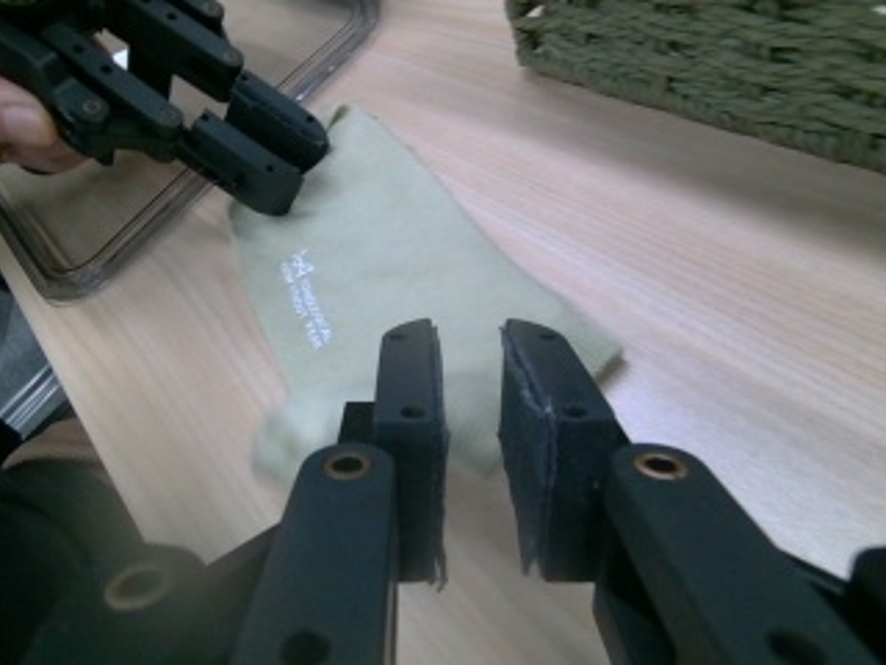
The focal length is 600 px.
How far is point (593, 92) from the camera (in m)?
0.201
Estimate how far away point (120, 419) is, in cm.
20.3
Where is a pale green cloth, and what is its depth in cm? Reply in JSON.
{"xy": [377, 259], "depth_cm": 19.7}
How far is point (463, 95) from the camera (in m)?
0.226
